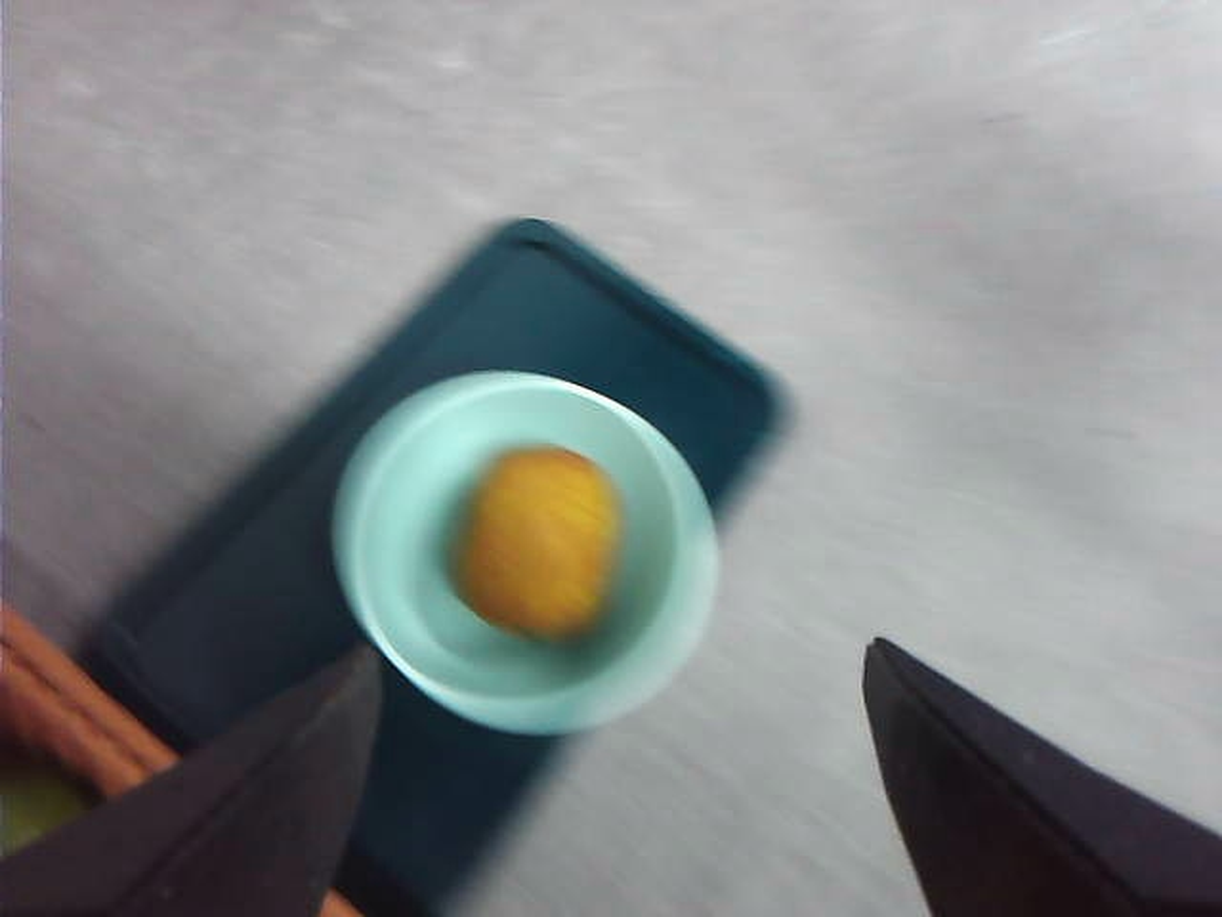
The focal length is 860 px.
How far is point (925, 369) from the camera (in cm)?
41.8
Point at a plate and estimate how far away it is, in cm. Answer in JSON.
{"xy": [430, 554], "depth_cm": 33.2}
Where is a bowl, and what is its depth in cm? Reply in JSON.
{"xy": [392, 509], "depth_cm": 31.2}
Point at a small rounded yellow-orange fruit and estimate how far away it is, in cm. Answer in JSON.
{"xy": [537, 541], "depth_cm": 30.6}
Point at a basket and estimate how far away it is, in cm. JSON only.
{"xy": [58, 707], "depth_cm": 24.9}
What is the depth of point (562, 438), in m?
0.341
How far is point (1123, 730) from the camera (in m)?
0.360
